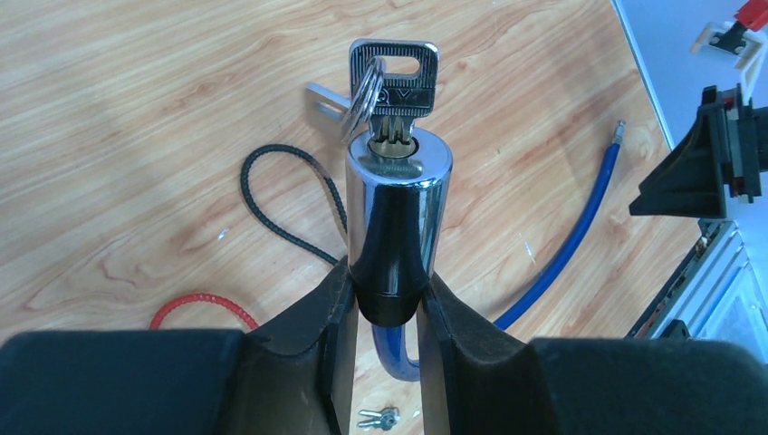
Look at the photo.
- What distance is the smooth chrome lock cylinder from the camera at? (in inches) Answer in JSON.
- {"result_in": 3.3}
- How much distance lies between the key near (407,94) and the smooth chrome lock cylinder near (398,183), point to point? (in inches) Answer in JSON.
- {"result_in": 0.7}
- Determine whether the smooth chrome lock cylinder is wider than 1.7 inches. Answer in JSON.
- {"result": false}
